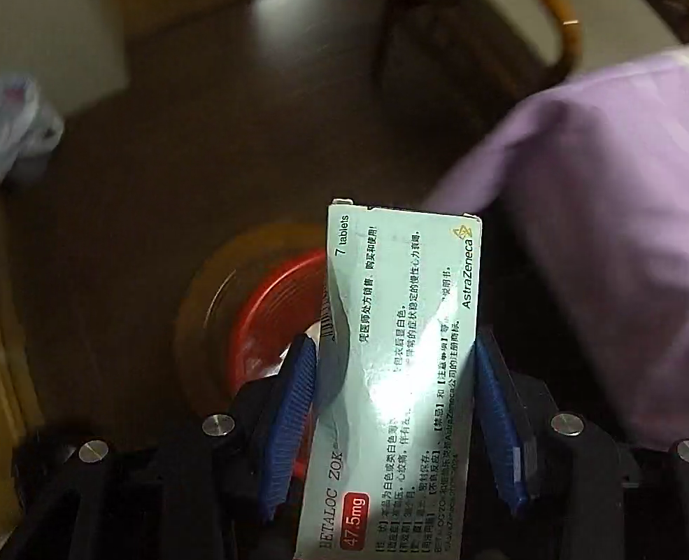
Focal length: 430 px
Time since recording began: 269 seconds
Operator: which one closer to camera, the spot at pixel <437, 91> or the red bin @ <266, 318>?
Robot: the red bin @ <266, 318>
Operator: How far apart are the red bin @ <266, 318> and the white medicine box @ <401, 390> in real space, point to point (centimeters)? Write numbers in words.
Robot: twenty-six centimetres
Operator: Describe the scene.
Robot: A gripper with blue pads holds a pale medicine box printed with Chinese text and the AstraZeneca name. Below it is a round red container on a dark floor. A purple cloth hangs on the right, and a whitish plastic bag is at the left edge.
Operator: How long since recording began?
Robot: It has been 269 seconds since recording began.
Operator: Tell me the distance from the viewpoint to the white medicine box @ <401, 390>. (in centimeters) Write numbers in words.
Robot: eleven centimetres
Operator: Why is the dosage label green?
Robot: The dosage label is actually red, with white text.
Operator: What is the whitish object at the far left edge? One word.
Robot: Bag
Operator: which is nearer, the spot at pixel <392, 551> or the spot at pixel <225, 380>
Robot: the spot at pixel <392, 551>
